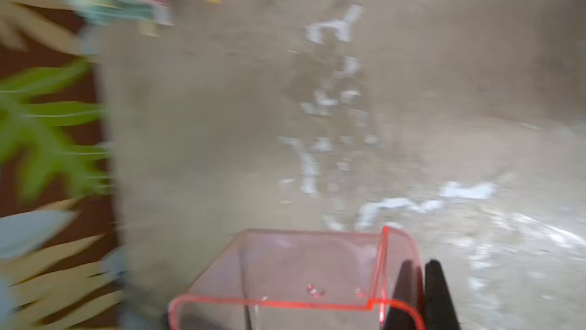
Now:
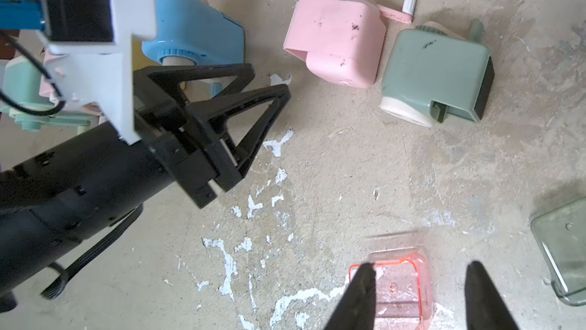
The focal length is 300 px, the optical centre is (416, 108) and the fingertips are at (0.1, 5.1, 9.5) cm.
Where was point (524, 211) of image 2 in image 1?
out of view
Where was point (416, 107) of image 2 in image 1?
out of view
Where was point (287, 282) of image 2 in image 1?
[371, 188]
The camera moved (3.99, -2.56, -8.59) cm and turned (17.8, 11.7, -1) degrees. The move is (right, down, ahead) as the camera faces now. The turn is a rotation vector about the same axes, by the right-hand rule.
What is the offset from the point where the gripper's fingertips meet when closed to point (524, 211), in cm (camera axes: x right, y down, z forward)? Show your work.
Match in image 1: out of view, so can't triangulate
Estimated depth ≈ 24.3 cm
Right of the camera ≈ 8.7 cm
Down from the camera ≈ 7.7 cm
From the fingertips = (right, down, depth) - fingertips = (8.7, 7.7, 24.3) - (0.1, 5.1, 9.5) = (8.6, 2.6, 14.8) cm
Between the fingers? no
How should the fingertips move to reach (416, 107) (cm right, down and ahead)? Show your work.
Match in image 1: out of view, so can't triangulate
Estimated depth ≈ 23.1 cm
Right of the camera = (x - centre x) · depth / focal length = (416 - 416) · 23.1 / 300 = 0.0 cm
Down from the camera = (y - centre y) · depth / focal length = (107 - 108) · 23.1 / 300 = -0.1 cm
From the fingertips = (right, down, depth) - fingertips = (0.0, -0.1, 23.1) - (0.1, 5.1, 9.5) = (-0.1, -5.2, 13.6) cm
Between the fingers? no
